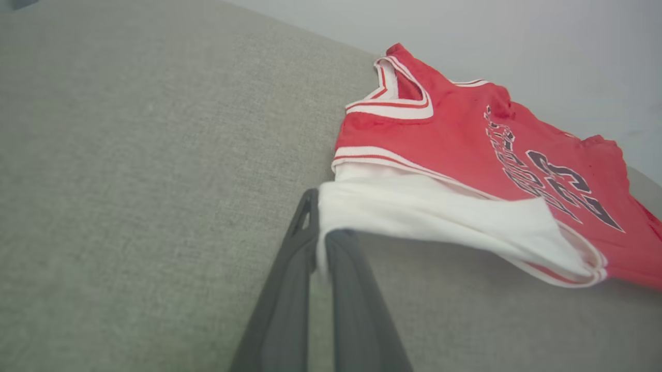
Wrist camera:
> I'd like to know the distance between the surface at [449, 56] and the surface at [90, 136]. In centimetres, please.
~57.3 centimetres
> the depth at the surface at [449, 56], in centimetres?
Maybe 51.0 centimetres.
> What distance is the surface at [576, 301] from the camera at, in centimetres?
It's about 18.8 centimetres away.
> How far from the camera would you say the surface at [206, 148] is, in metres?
Estimated at 0.172 metres.
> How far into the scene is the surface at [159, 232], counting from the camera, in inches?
The surface at [159, 232] sits about 5.3 inches away.
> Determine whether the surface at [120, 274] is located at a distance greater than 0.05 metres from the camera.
Yep
